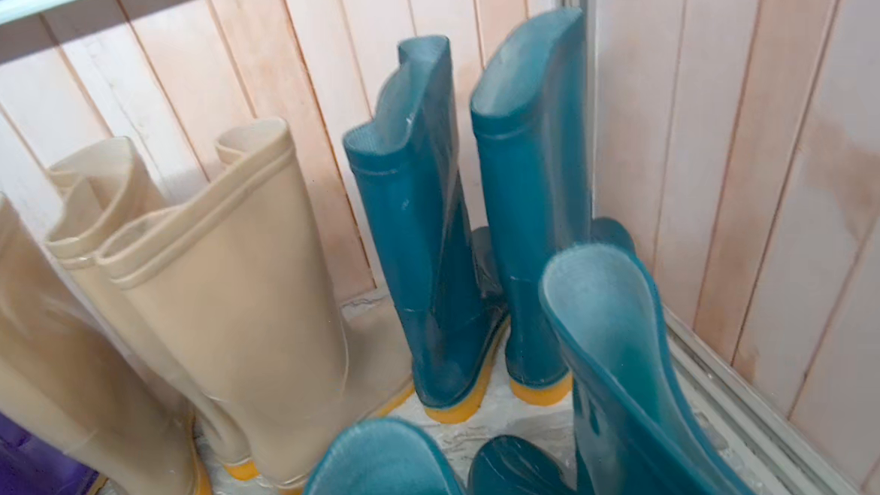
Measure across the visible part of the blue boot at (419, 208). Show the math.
Real span: about 27.8 cm
Edges: (391, 74), (465, 420)
Span in the image = sqrt((465 - 391)^2 + (420 - 74)^2) = 354 px
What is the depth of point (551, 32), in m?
0.347
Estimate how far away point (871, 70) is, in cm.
29.1
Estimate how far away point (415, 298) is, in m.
0.359
